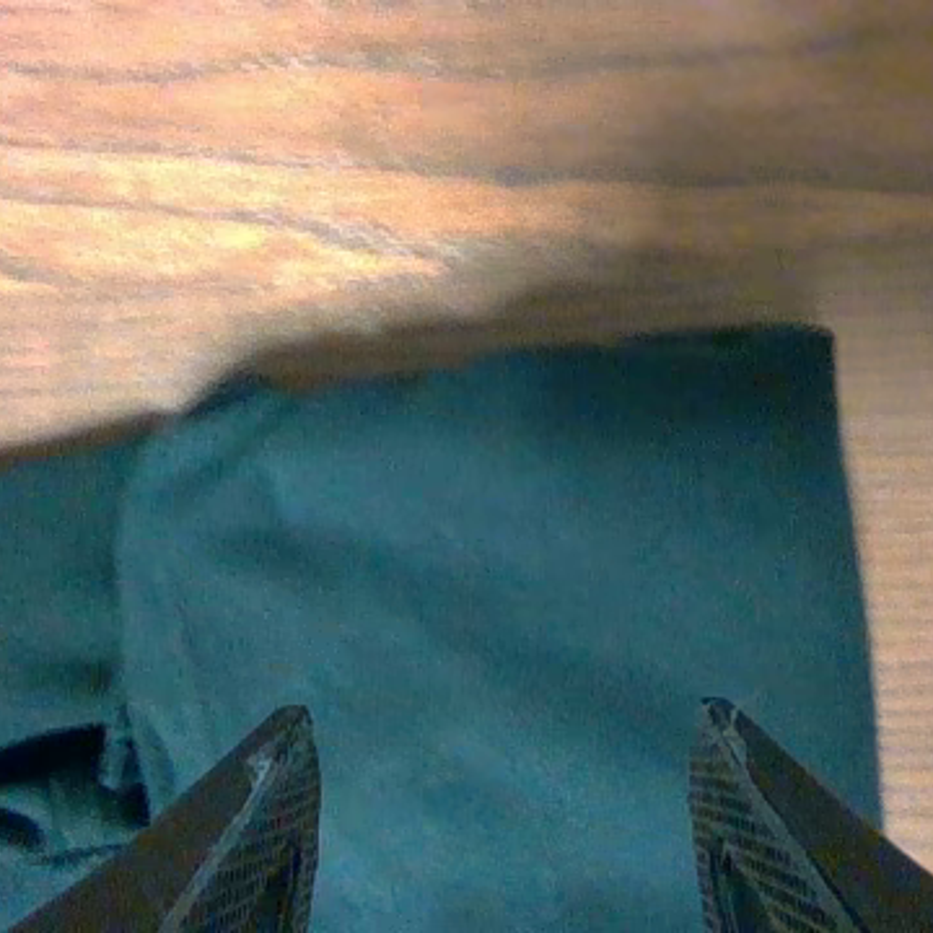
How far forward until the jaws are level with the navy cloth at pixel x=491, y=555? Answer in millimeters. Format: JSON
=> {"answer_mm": 108}
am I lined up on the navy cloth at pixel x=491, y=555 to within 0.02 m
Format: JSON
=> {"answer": false}
